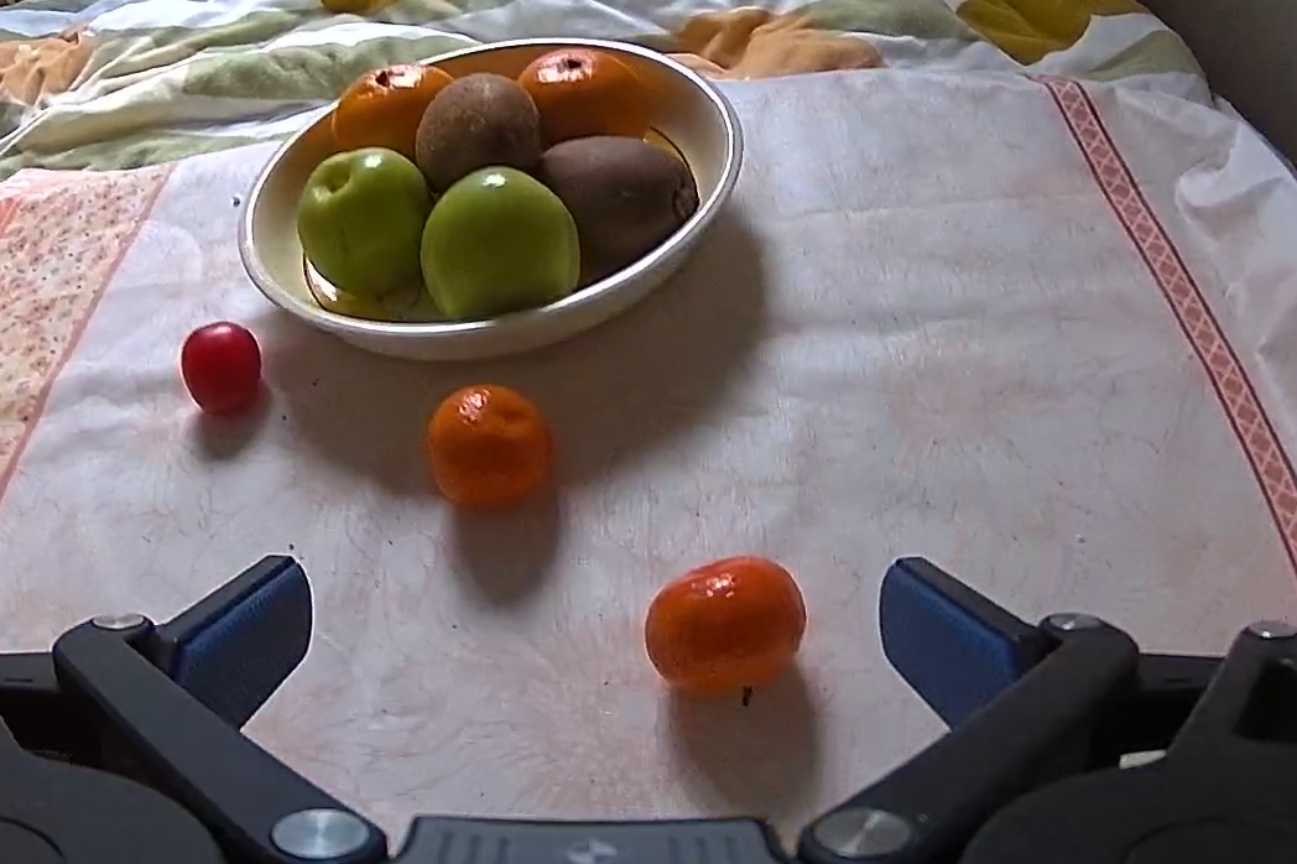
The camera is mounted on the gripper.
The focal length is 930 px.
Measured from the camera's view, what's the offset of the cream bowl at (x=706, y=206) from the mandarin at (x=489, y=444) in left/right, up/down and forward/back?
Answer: 7.0 cm right, 7.8 cm up, 5.2 cm forward
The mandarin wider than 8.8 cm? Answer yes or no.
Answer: No
